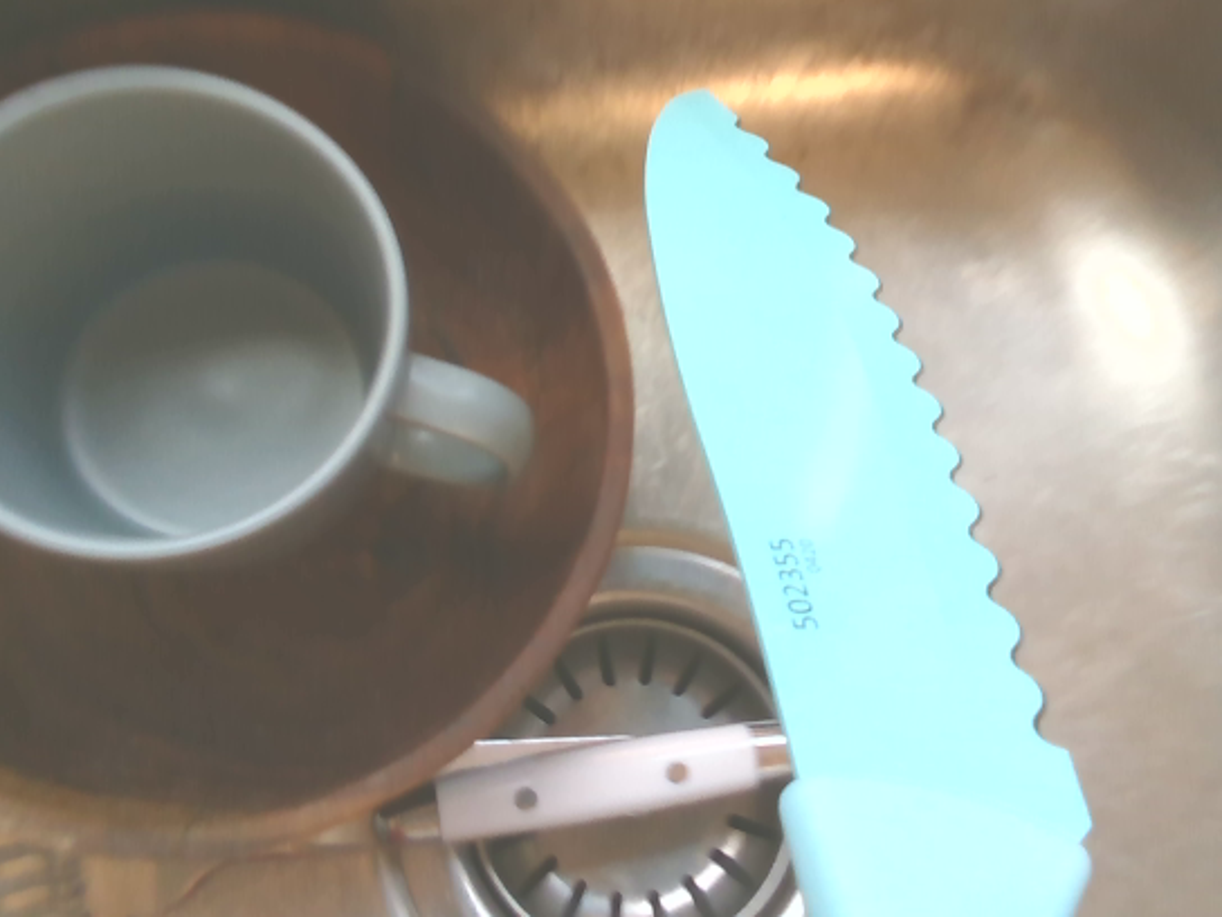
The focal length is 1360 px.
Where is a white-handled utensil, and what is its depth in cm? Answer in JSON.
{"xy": [600, 781], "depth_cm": 29.4}
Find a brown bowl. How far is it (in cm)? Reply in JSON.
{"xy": [524, 578], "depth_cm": 29.2}
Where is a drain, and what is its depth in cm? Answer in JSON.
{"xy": [625, 727], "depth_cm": 32.1}
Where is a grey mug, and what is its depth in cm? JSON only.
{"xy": [156, 322], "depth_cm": 28.5}
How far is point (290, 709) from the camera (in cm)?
28.9
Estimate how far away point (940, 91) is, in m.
0.363
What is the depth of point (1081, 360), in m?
0.350
